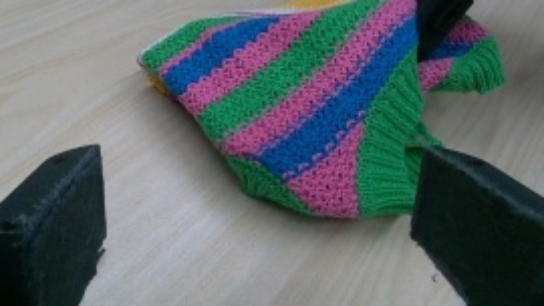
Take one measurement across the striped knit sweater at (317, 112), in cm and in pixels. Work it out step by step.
Real size ~ 13.5 cm
Edge pixels: (210, 139), (500, 67)
Apparent size = sqrt((500 - 210)**2 + (139 - 67)**2) = 299 px
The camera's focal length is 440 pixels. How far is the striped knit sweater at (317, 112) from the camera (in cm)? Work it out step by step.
Distance from the camera = focal length * real size / apparent size = 440 * 13.5 / 299 = 19.9 cm
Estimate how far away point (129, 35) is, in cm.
25.0
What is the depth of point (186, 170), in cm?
19.0
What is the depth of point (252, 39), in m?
0.190
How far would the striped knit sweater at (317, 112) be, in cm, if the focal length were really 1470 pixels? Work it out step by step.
Distance from the camera = focal length * real size / apparent size = 1470 * 13.5 / 299 = 66.4 cm
